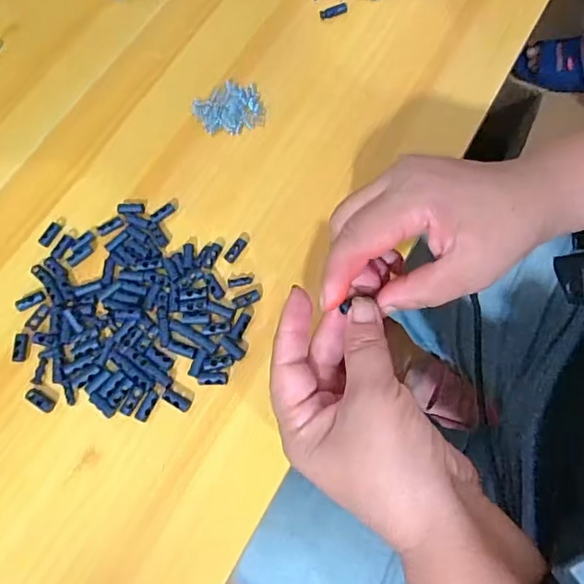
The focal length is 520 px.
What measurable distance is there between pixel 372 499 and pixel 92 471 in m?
0.185

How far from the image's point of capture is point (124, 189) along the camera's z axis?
0.388m

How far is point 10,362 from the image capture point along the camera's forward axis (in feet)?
1.170

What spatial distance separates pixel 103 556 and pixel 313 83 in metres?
0.349

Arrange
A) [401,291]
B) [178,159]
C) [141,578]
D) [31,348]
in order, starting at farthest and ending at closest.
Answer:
[178,159] > [31,348] > [141,578] > [401,291]

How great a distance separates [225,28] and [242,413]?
0.314m

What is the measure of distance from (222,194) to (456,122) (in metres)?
0.186

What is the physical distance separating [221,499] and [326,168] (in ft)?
0.764

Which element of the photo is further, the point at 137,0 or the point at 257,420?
the point at 137,0

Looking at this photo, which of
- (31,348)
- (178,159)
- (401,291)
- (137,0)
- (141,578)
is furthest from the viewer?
(137,0)

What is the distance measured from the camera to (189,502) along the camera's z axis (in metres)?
0.323

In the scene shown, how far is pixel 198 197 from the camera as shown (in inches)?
15.08

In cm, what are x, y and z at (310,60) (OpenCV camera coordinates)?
(1.6, -18.9, 41.0)

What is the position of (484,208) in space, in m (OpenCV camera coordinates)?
(0.092, -0.040, 0.241)

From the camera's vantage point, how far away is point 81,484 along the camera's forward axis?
1.084ft

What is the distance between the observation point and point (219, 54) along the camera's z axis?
421 millimetres

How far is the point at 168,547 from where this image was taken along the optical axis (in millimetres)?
317

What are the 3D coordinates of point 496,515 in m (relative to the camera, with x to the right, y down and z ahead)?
(0.096, 0.103, 0.247)

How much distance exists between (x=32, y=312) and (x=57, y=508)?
4.90 inches

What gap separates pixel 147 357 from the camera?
1.127 feet

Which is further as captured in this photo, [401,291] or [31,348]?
[31,348]

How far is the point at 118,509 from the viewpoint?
1.068 ft

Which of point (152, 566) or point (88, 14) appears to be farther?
point (88, 14)
